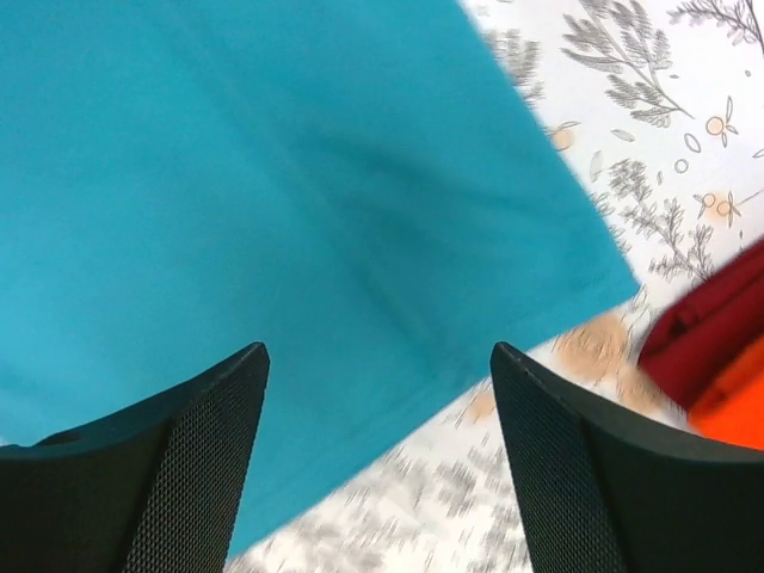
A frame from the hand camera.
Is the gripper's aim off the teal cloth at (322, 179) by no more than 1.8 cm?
no

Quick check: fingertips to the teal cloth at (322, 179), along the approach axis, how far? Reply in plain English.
Around 10.4 cm to go.

